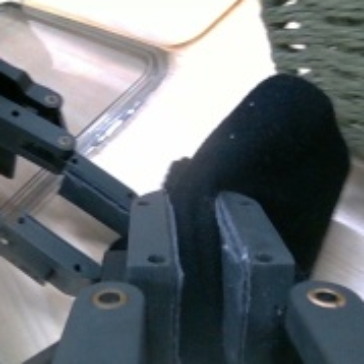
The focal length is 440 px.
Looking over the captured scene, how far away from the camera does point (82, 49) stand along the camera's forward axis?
1.075 ft

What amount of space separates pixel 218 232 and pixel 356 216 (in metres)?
0.093

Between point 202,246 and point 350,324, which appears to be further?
point 202,246

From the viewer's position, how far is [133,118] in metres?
0.255

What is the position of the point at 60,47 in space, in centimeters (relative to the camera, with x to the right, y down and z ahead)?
(-9.6, -10.5, 34.3)

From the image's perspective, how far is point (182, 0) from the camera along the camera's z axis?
25.7 centimetres

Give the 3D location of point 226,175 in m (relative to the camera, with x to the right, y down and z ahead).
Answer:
(0.010, -0.001, 0.098)

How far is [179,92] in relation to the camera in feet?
0.834

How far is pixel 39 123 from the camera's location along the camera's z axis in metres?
0.187

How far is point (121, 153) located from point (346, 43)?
0.131 meters

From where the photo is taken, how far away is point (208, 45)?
27.1cm

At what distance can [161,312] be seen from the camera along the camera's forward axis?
75 millimetres

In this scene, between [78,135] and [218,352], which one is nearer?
[218,352]

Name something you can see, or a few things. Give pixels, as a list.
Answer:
- sock (271, 161)

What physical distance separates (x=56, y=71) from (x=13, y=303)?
18.5cm

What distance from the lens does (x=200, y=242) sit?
0.095m

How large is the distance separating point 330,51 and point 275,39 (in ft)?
0.076

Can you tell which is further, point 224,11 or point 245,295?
point 224,11
